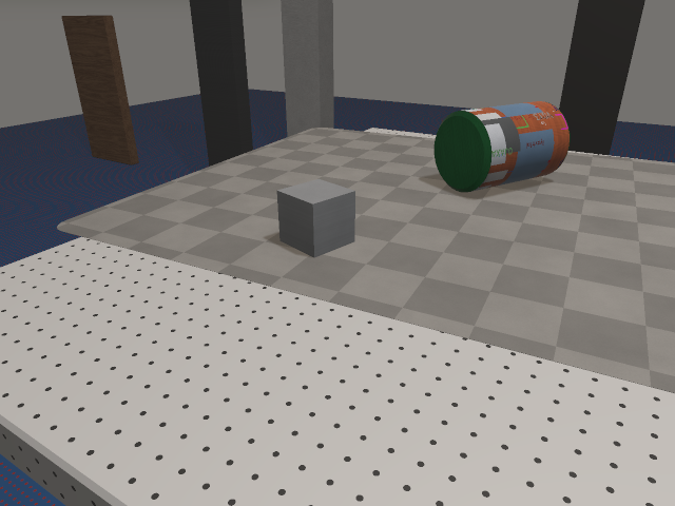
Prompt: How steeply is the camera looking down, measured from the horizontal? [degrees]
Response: 26

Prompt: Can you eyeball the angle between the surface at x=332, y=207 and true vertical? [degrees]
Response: 0

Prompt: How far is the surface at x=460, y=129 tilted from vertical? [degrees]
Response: 0

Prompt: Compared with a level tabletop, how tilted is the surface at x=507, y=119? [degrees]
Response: 35

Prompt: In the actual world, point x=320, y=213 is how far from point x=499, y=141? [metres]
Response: 0.191

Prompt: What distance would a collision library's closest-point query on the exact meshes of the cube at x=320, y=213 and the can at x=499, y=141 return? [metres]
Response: 0.141

